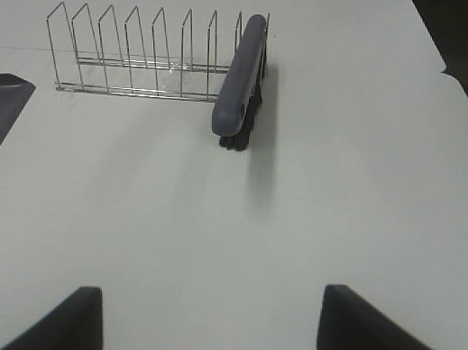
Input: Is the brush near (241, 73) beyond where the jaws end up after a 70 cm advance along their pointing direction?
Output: No
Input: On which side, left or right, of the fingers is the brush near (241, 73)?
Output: Right
